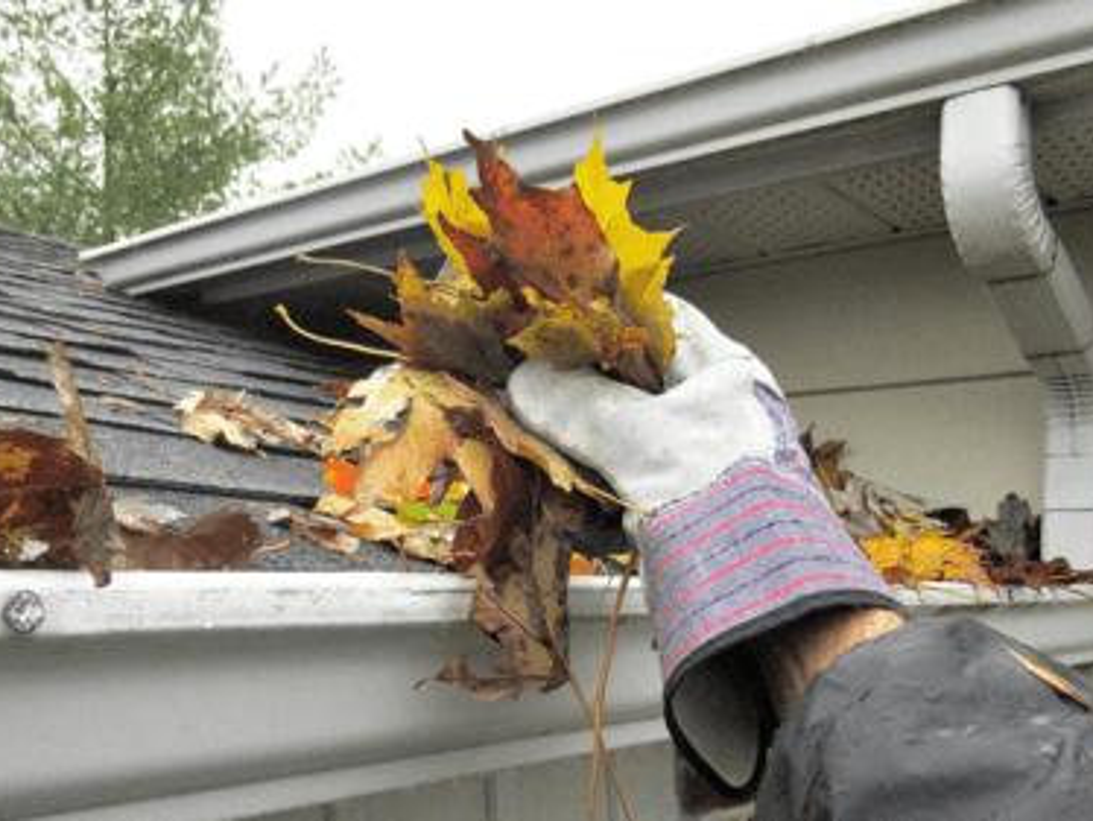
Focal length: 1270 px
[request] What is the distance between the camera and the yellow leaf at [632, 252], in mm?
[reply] About 679 mm
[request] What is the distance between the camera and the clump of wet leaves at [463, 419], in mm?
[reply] About 682 mm
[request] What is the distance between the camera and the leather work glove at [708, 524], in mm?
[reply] About 613 mm
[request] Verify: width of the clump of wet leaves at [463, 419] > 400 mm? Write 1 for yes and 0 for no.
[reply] 0
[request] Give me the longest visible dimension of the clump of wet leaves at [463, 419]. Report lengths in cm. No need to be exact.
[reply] About 30 cm
